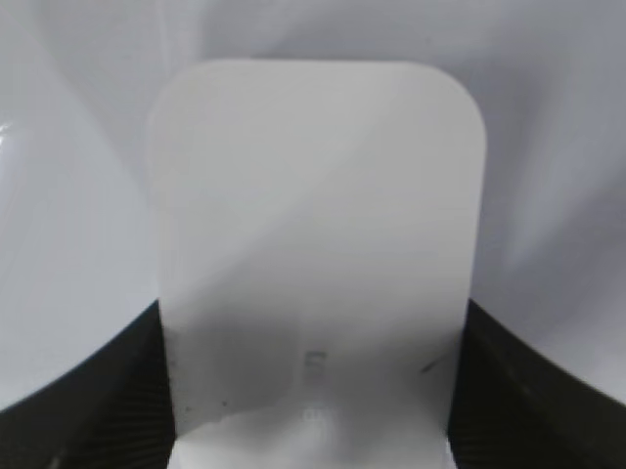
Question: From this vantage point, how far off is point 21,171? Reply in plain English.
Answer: The camera's distance to point 21,171 comes out to 5.5 inches.

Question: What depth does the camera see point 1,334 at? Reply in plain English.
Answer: Measured from the camera, point 1,334 is 6.6 inches away.

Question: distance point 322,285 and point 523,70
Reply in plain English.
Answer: The distance separating point 322,285 and point 523,70 is roughly 2.7 inches.

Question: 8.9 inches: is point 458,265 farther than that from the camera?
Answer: No.

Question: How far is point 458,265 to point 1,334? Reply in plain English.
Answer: Measured point to point, point 458,265 and point 1,334 are 6.3 inches apart.

